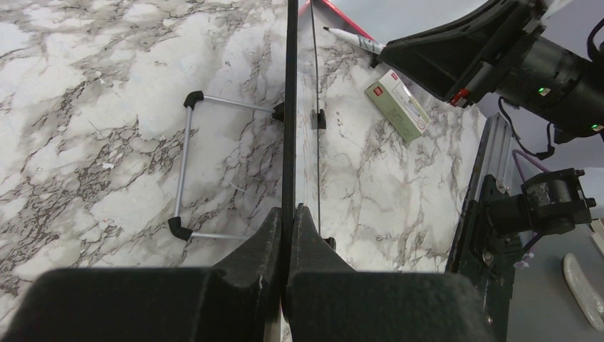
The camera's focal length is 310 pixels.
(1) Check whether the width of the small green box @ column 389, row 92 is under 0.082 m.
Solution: yes
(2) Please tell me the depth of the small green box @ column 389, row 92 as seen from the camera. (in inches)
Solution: 18.8 in or so.
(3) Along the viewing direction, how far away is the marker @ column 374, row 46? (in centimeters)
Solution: Around 32.0 cm.
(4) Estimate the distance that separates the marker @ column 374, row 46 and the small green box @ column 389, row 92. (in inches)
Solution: I get 6.6 in.
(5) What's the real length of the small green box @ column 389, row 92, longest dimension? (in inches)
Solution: Maybe 4.3 in.
